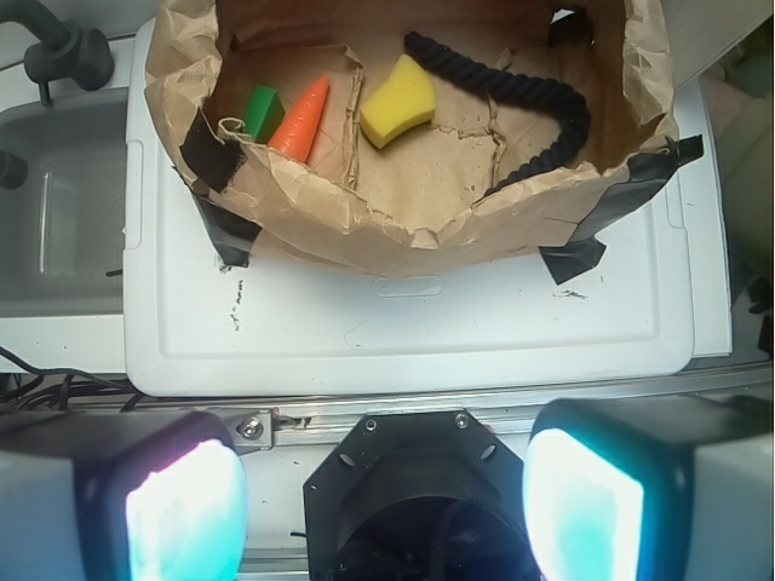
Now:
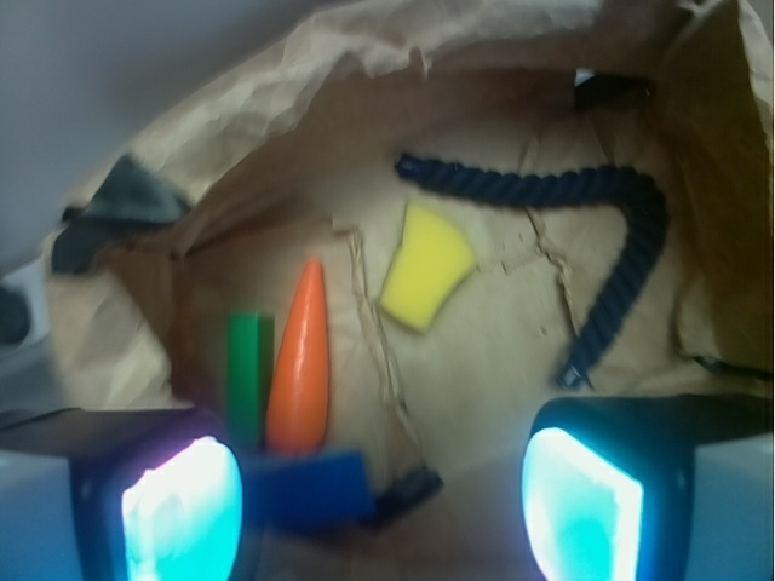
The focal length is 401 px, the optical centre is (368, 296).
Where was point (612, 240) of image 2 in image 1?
[545, 142]
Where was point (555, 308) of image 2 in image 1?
[486, 173]
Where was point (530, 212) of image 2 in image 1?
[491, 102]
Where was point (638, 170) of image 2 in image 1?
[576, 90]
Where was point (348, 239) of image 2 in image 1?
[354, 72]
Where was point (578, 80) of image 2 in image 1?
[553, 20]
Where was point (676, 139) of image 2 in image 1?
[604, 69]
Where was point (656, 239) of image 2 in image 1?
[574, 142]
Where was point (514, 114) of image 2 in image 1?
[500, 31]
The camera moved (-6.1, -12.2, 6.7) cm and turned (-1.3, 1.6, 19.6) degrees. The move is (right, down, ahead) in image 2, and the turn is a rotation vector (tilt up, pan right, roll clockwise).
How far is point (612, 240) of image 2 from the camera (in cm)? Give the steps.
Match in image 1: (545, 142)
Lens distortion: small
With the camera's turn undone = (545, 142) rotated by (1.3, -1.6, -19.6) degrees = (471, 84)
Shift in y = 84 - 240 = -156 px
Pixels from centre = 84 - 296 = -212 px
Depth = (focal length * move down - pixels from centre * move ahead) / shift = (401 * (-12.2) - (-212) * 6.7) / (-156) = (-4892.2 - (-1420.4)) / (-156) = -3471.8 / (-156) = 22.3 cm
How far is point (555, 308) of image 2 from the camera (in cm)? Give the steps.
Match in image 1: (486, 173)
Lens distortion: small
With the camera's turn undone = (486, 173) rotated by (1.3, -1.6, -19.6) degrees = (425, 133)
Shift in y = 133 - 308 = -175 px
Pixels from centre = 133 - 296 = -163 px
Depth = (focal length * move down - pixels from centre * move ahead) / shift = (401 * (-12.2) - (-163) * 6.7) / (-175) = (-4892.2 - (-1092.1)) / (-175) = -3800.1 / (-175) = 21.7 cm
